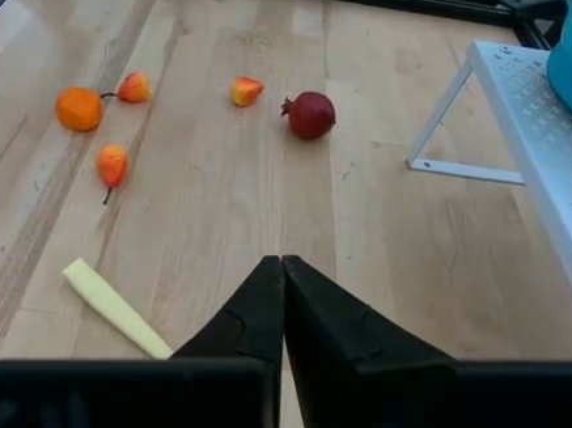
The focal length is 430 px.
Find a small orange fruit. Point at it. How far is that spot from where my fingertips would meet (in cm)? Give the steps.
Where the fingertips would meet: pixel (279, 273), depth: about 10.9 cm
Small orange fruit: pixel (76, 104), depth: about 40.1 cm
Ahead = object depth - fingertip depth = 40.1 - 10.9 = 29.2 cm
Right of the fingertips: about -16.4 cm
Down from the fingertips: about -11.0 cm
Distance = sqrt(ahead^2 + right^2 + down^2) = sqrt(29.2^2 + (-16.4)^2 + (-11.0)^2) = 35.3 cm
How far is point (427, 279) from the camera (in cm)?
35.6
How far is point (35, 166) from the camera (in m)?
0.382
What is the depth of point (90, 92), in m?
0.412
